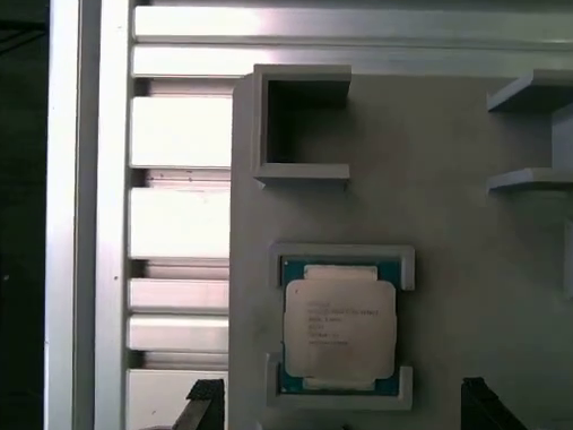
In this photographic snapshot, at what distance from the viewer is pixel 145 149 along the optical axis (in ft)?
0.66

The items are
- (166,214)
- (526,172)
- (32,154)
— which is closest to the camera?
(526,172)

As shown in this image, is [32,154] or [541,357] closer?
[541,357]

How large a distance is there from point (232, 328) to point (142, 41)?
131mm

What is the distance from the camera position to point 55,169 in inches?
7.97

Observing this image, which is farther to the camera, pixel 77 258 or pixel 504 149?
pixel 77 258

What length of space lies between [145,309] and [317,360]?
0.08 m

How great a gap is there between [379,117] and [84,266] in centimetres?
14.4

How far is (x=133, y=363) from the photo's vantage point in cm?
20.3

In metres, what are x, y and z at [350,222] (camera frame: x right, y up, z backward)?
(0.027, -0.003, -0.187)

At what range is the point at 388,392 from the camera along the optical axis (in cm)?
17.6

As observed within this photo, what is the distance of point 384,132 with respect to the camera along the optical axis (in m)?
0.19

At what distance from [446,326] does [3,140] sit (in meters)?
1.18

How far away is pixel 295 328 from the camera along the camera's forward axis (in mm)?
175

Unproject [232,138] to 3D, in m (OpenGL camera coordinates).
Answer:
(-0.023, 0.032, -0.192)

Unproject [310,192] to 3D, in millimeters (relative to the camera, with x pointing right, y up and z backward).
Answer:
(10, 9, -189)

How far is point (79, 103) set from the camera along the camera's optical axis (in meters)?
0.20

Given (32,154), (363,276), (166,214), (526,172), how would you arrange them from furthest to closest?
(32,154)
(166,214)
(363,276)
(526,172)

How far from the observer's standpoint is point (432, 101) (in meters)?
0.18

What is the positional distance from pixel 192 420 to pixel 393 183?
0.389 ft

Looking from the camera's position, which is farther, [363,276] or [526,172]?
[363,276]

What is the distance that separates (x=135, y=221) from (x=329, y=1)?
0.424 feet

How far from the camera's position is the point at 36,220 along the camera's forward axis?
3.551ft
